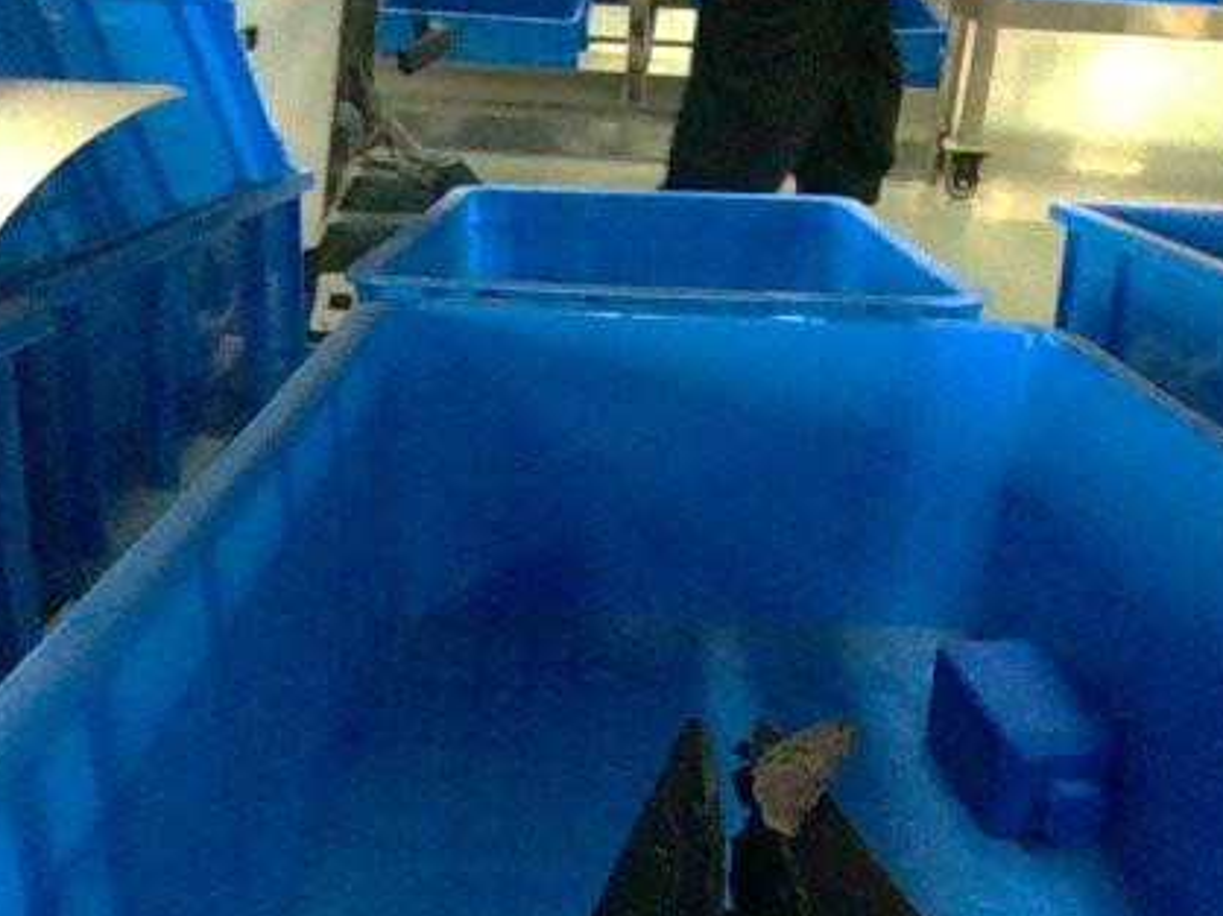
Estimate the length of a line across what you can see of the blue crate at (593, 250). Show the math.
Actual size ≈ 31.3 cm
Edge pixels: (385, 244), (935, 261)
Apparent size = sqrt((935 - 385)^2 + (261 - 244)^2) = 550 px
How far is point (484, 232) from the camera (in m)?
0.944
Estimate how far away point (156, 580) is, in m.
0.259
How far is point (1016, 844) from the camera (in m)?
0.428
